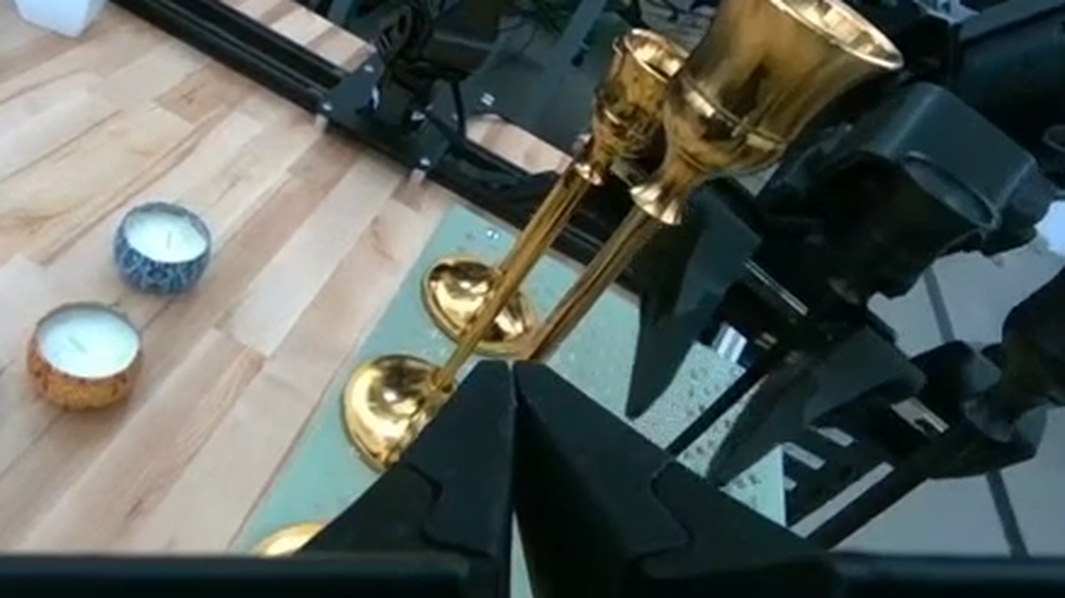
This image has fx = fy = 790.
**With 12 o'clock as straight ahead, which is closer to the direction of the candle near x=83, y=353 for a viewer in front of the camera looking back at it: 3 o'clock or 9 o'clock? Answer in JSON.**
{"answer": "3 o'clock"}

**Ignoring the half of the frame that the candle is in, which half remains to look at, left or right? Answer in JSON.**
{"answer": "right"}

